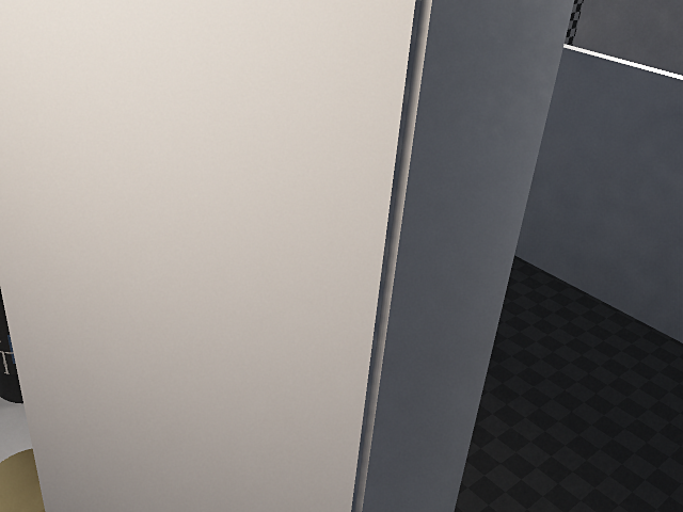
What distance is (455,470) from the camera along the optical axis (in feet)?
1.72

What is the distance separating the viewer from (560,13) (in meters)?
0.36

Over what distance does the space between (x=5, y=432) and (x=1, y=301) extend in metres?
0.14

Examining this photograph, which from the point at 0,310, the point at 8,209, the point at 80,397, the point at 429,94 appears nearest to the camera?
the point at 429,94

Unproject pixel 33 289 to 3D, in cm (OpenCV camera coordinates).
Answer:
(-15.7, 1.7, 35.3)

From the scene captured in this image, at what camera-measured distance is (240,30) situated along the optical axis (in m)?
0.23

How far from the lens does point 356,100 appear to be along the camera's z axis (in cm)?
21.9

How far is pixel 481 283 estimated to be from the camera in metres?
0.39

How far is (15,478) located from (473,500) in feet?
1.40

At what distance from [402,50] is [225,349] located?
0.15m

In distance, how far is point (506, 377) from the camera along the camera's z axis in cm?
84.9

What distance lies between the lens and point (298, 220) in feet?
0.82

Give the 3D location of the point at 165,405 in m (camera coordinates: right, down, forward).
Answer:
(-0.086, 0.074, 0.339)

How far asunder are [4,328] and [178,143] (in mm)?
525

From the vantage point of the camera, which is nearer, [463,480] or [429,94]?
[429,94]

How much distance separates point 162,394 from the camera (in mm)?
336

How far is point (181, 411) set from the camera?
335mm

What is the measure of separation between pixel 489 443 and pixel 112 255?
0.55m

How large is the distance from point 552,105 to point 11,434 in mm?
806

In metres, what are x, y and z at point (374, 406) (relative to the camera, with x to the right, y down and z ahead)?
(0.013, 0.060, 0.277)

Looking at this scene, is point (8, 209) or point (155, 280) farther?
point (8, 209)

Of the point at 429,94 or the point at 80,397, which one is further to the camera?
the point at 80,397

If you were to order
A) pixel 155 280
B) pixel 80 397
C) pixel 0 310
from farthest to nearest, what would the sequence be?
1. pixel 0 310
2. pixel 80 397
3. pixel 155 280
